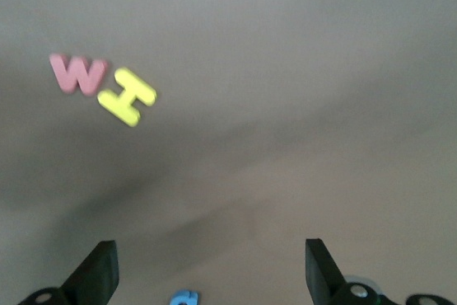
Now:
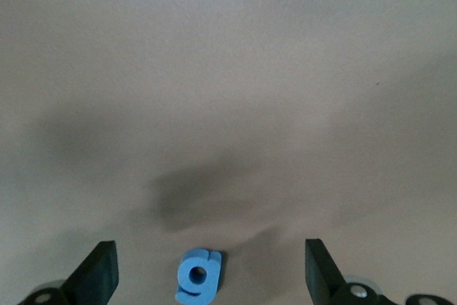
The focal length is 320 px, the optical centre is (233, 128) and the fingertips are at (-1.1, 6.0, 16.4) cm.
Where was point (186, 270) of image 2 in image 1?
[174, 304]
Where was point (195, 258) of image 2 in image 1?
[180, 297]
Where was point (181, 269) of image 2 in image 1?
[171, 304]
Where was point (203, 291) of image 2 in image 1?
out of view
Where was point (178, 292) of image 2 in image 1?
out of view
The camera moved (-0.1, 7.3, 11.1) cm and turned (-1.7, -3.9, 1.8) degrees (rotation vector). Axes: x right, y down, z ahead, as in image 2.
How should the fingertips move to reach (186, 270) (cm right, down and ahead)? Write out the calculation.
In image 1: (174, 304)
Lens distortion: small, but the point shifts too little to triangulate reliably
Depth ≈ 17.5 cm
Right of the camera = (x - centre x) · depth / focal length = (186 - 233) · 17.5 / 320 = -2.6 cm
Down from the camera = (y - centre y) · depth / focal length = (270 - 128) · 17.5 / 320 = 7.8 cm
Offset = (right, down, depth) - fingertips = (-2.6, 7.8, 17.5) - (-1.1, 6.0, 16.4) = (-1.5, 1.8, 1.1) cm
Would the fingertips close on that exact spot? no
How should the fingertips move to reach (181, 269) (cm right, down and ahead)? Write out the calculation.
In image 1: (171, 304)
Lens distortion: small, but the point shifts too little to triangulate reliably
Depth ≈ 17.5 cm
Right of the camera = (x - centre x) · depth / focal length = (181 - 233) · 17.5 / 320 = -2.8 cm
Down from the camera = (y - centre y) · depth / focal length = (269 - 128) · 17.5 / 320 = 7.7 cm
Offset = (right, down, depth) - fingertips = (-2.8, 7.7, 17.5) - (-1.1, 6.0, 16.4) = (-1.7, 1.7, 1.1) cm
Would the fingertips close on that exact spot? no
